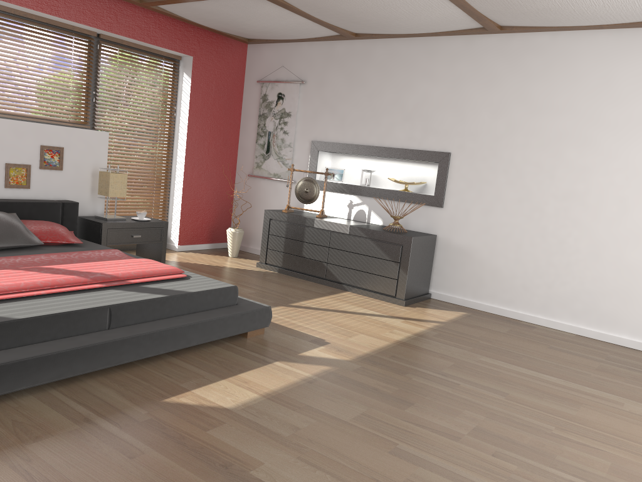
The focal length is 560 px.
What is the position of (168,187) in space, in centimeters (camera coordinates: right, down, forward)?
(-168, -59, 614)

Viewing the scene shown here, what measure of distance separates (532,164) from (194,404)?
3.50 metres

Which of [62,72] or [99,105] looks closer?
[62,72]

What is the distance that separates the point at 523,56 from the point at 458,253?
1.77 meters

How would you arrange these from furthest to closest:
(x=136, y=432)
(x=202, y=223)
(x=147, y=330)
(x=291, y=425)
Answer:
(x=202, y=223) > (x=147, y=330) > (x=291, y=425) > (x=136, y=432)

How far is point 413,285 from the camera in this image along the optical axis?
16.2ft

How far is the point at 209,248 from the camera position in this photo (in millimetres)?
6536

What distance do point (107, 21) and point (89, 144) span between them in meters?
1.13

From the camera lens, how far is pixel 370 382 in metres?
3.00

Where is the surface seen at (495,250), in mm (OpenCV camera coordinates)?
(1541, 80, 4908)

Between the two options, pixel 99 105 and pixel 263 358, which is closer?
pixel 263 358

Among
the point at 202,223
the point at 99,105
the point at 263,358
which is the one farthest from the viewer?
the point at 202,223

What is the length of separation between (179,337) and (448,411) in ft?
4.76

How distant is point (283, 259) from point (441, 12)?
2706 millimetres

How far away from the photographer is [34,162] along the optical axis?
465 cm

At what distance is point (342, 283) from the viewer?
5.21 meters

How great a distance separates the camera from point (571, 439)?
259cm

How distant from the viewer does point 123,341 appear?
107 inches

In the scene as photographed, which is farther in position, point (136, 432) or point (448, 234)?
point (448, 234)

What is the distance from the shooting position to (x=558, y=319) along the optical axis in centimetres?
462

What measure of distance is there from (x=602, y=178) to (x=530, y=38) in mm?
1320

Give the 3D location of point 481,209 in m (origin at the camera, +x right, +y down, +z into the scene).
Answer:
(1.43, -0.28, 4.97)

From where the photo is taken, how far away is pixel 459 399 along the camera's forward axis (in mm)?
2911
